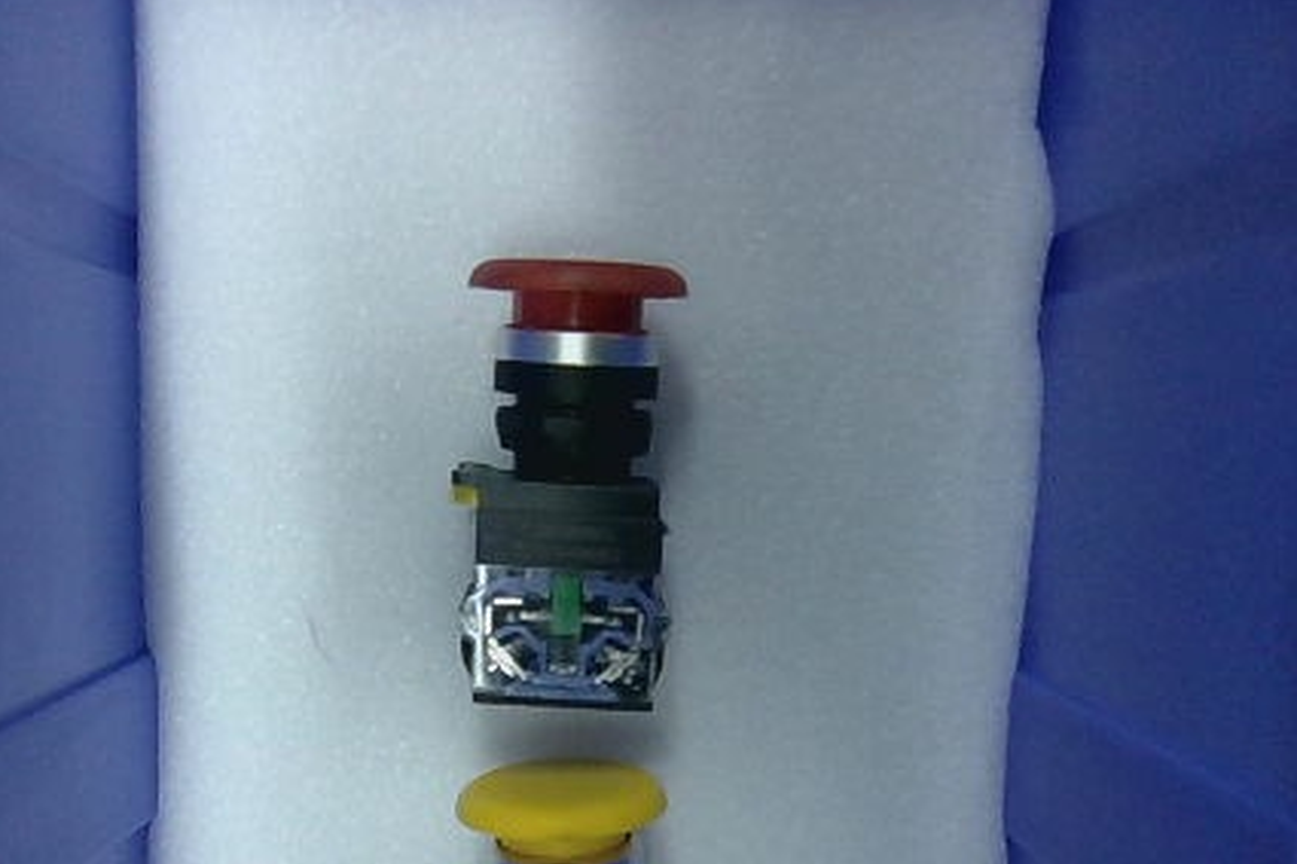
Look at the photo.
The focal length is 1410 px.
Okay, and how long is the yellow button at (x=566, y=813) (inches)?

It comes to about 1.4 in.

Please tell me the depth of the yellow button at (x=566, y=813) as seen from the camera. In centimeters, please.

About 25.3 cm from the camera.

